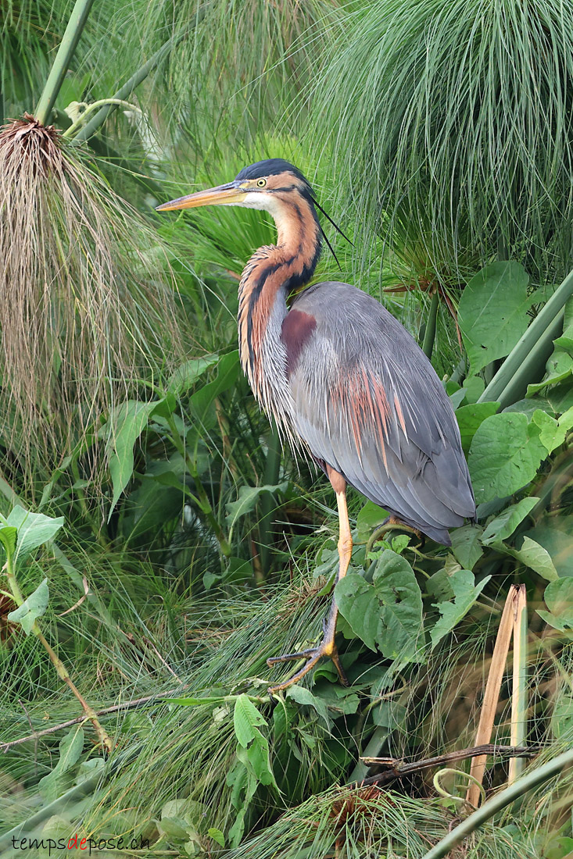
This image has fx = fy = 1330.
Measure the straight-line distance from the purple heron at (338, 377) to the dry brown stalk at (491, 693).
About 56.4 centimeters apart.
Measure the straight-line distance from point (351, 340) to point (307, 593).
About 39.6 centimeters apart.
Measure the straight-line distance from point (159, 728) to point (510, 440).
About 64.7 centimeters apart.
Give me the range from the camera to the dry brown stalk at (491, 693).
The depth is 172.4 centimeters.
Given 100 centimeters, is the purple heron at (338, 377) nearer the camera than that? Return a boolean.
False
